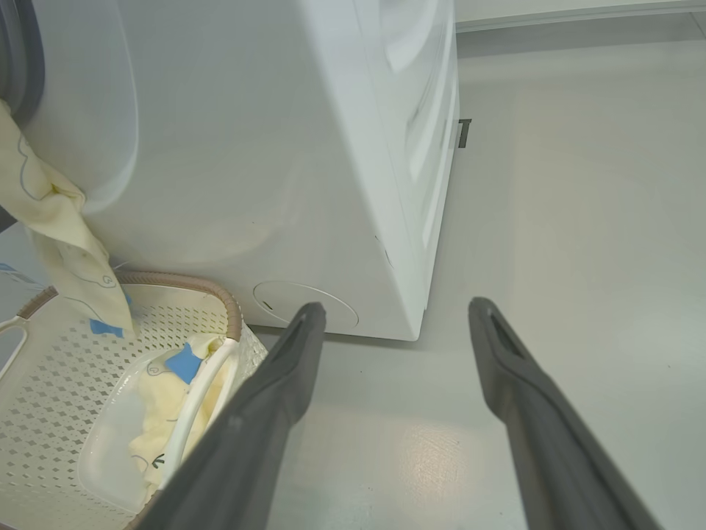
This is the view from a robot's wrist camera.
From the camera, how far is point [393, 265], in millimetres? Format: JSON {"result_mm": 265}
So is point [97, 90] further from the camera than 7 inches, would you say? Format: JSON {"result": true}
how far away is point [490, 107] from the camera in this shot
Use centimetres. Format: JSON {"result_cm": 59.2}
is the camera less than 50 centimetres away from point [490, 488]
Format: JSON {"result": true}
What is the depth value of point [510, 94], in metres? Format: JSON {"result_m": 0.597}
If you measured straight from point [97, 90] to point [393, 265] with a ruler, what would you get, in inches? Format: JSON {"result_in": 8.3}
